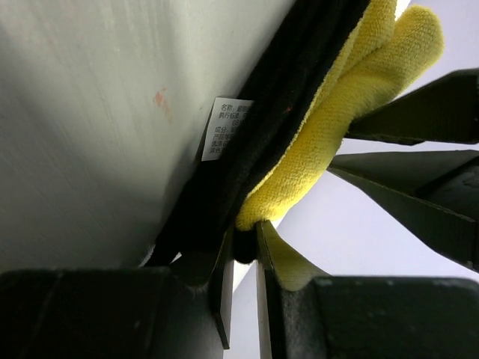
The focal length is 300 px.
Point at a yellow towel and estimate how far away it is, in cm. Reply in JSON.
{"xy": [373, 76], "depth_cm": 13.1}
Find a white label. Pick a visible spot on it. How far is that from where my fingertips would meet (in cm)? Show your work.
Where the fingertips would meet: at (242, 219), depth: about 14.9 cm
White label: at (228, 112), depth: about 9.0 cm
Ahead = object depth - fingertip depth = 9.0 - 14.9 = -5.9 cm
Right of the fingertips: about -0.4 cm
Down from the fingertips: about -4.0 cm
Distance = sqrt(ahead^2 + right^2 + down^2) = sqrt((-5.9)^2 + (-0.4)^2 + (-4.0)^2) = 7.1 cm
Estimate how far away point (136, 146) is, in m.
0.062
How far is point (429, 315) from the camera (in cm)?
3.1
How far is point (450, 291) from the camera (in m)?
0.032
